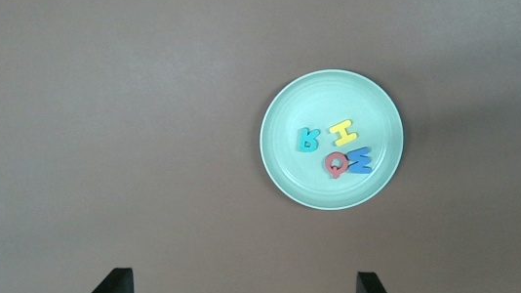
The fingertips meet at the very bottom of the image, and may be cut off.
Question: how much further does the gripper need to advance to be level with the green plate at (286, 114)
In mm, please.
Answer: 394 millimeters

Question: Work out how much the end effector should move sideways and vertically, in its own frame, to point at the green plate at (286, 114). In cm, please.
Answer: 3.4 centimeters right and 7.6 centimeters up

